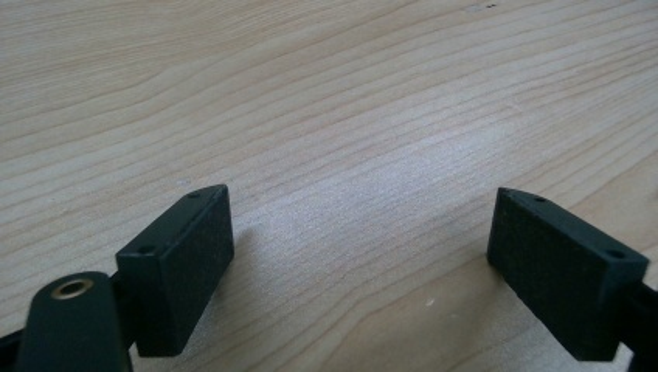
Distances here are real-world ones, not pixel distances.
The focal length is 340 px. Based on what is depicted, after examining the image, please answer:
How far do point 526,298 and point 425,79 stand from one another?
0.09 metres

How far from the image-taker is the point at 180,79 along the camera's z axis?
139 millimetres

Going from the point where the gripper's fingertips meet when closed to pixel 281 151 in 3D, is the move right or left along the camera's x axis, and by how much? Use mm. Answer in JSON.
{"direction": "left", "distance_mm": 27}

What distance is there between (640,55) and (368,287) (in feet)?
0.52

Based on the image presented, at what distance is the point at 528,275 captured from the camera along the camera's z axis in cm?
7.8

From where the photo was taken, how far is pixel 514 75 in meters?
0.14

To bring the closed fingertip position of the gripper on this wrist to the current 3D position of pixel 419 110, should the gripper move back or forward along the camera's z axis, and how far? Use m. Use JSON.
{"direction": "forward", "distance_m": 0.019}

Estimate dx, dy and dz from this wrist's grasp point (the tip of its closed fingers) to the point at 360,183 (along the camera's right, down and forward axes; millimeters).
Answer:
(1, -8, 4)

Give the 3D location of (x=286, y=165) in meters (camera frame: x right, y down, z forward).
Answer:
(-0.015, -0.008, 0.121)

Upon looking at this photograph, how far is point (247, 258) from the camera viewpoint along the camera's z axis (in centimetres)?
10.6

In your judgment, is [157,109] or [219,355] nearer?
[219,355]

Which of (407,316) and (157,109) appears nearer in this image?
(407,316)

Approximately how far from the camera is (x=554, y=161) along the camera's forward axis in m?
0.12

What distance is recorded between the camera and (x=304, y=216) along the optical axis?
4.41 inches

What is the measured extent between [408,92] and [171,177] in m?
0.10

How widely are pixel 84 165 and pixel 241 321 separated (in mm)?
81

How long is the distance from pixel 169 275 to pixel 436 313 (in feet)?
0.24

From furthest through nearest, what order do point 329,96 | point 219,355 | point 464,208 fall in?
point 329,96 → point 464,208 → point 219,355

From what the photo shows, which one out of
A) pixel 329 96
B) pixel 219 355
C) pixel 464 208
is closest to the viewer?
pixel 219 355

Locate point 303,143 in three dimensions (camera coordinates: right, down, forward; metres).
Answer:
(-0.010, -0.016, 0.125)

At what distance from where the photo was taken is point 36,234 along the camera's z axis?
10.8 cm

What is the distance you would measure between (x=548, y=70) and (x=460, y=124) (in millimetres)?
52

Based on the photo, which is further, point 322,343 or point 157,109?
point 157,109

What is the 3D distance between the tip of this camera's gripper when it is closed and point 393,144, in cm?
2.9

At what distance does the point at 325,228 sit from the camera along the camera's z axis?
0.11m

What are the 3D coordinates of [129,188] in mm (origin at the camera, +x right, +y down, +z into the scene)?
(-69, 1, 116)

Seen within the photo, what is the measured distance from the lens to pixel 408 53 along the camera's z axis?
0.481 feet
